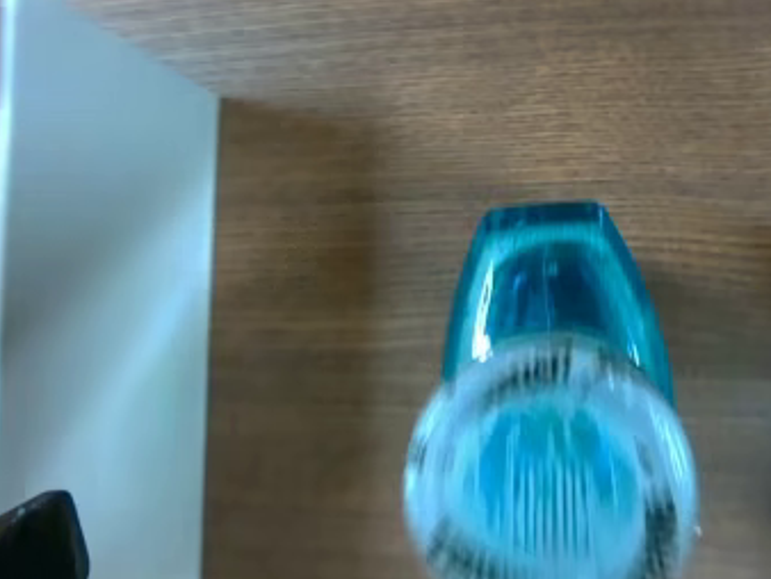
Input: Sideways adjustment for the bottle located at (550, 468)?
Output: About 0.4 inches to the right.
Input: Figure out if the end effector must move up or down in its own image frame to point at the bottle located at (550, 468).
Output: Up, in the image.
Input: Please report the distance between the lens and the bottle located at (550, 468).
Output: 3.0 inches.
